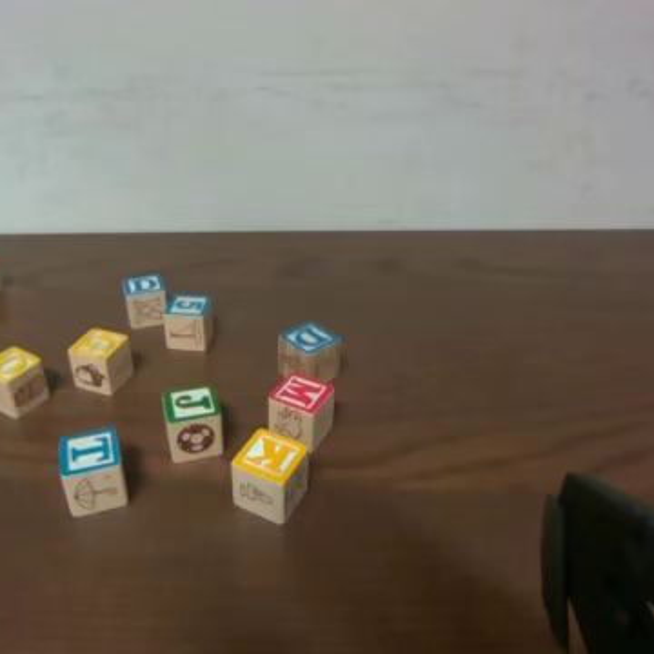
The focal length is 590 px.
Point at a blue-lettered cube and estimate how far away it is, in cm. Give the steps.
Location: (309, 344)
Edges: (278, 347), (339, 353)
Size in pixels = sqrt((339 - 278)^2 + (353 - 347)^2) = 61 px
Physical size: about 4.0 cm
Distance from the camera = focal length * physical size / size in pixels = 590 * 4.0 / 61 = 38.7 cm
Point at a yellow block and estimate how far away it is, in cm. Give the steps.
Location: (273, 453)
Edges: (245, 445), (297, 466)
Size in pixels = sqrt((297 - 245)^2 + (466 - 445)^2) = 56 px
Physical size: about 2.9 cm
Distance from the camera = focal length * physical size / size in pixels = 590 * 2.9 / 56 = 30.6 cm
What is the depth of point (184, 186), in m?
0.606
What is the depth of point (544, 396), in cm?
37.9
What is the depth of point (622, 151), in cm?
56.9
